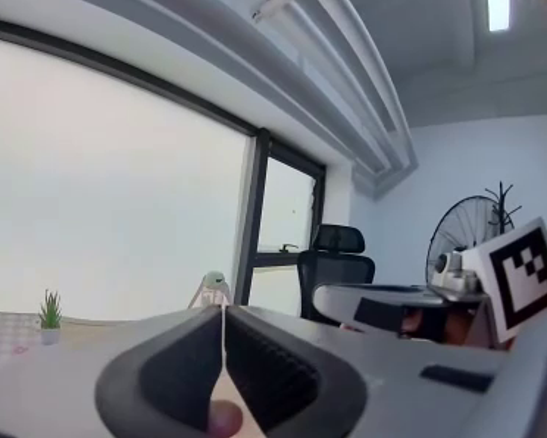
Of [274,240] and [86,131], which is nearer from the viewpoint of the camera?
[86,131]

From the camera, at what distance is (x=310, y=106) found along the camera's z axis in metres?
1.433

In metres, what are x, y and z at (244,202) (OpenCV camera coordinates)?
(-0.184, -0.109, 1.436)

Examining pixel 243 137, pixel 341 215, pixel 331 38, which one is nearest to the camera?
pixel 331 38

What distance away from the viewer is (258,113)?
4.077 feet

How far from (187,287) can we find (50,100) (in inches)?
45.55

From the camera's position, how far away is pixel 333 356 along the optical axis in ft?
0.231

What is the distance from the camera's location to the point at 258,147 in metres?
1.453

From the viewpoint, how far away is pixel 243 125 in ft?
4.408

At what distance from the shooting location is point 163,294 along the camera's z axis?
1.046 m

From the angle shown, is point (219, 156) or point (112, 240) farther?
point (219, 156)

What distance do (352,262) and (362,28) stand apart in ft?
4.238

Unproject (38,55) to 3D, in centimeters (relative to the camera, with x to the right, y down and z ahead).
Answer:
(-96.9, -70.4, 45.9)

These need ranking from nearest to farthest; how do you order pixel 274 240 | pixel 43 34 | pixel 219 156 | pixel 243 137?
pixel 43 34 < pixel 219 156 < pixel 243 137 < pixel 274 240

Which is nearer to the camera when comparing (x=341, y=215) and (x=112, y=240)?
(x=112, y=240)

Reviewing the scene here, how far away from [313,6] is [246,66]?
0.434 m

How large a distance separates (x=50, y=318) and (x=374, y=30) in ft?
10.486

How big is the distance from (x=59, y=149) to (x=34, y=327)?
702 mm

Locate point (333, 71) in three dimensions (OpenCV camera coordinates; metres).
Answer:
(0.363, -0.801, 1.094)

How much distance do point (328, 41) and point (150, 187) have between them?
1.187 m

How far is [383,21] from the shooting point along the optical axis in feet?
5.740

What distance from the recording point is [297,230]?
1.958 metres

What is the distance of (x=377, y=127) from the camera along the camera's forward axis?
170.5 cm
